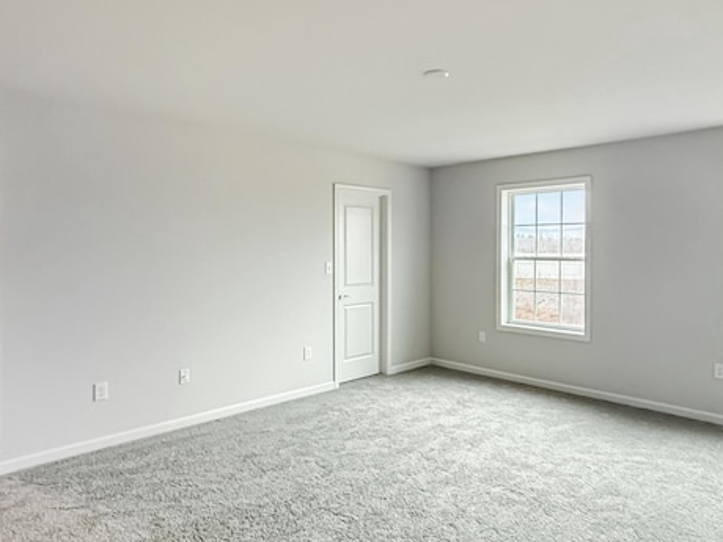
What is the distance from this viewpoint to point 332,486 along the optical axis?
3.22 meters

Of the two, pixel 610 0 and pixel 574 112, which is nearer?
pixel 610 0

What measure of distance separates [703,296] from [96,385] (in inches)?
187

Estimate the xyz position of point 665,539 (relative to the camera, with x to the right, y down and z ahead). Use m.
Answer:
(1.48, 1.31, 2.52)

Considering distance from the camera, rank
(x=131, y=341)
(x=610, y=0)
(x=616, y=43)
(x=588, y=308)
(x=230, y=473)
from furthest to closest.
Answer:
(x=588, y=308) → (x=131, y=341) → (x=230, y=473) → (x=616, y=43) → (x=610, y=0)

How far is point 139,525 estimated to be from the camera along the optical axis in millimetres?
2785

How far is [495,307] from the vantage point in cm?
589

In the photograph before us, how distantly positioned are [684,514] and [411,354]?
3802 millimetres

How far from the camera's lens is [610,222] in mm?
4949

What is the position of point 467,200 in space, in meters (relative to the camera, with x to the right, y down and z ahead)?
(1.21, -0.80, 6.17)

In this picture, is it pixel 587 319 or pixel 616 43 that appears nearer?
pixel 616 43

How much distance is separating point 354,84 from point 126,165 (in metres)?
1.85

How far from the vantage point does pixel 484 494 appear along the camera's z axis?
3.06 m

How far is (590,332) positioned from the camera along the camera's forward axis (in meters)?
5.09

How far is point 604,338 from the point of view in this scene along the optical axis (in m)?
4.98

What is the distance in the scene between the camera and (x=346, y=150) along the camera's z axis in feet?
17.9

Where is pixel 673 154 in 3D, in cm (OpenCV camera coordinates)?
(265, -98, 453)

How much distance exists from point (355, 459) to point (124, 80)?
2.75m

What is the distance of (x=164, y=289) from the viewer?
4.29 metres

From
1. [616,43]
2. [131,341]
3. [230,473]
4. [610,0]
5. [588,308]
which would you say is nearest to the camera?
[610,0]

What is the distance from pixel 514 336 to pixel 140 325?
365 cm

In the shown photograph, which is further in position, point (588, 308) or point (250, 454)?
point (588, 308)

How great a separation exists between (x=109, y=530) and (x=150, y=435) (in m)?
1.45
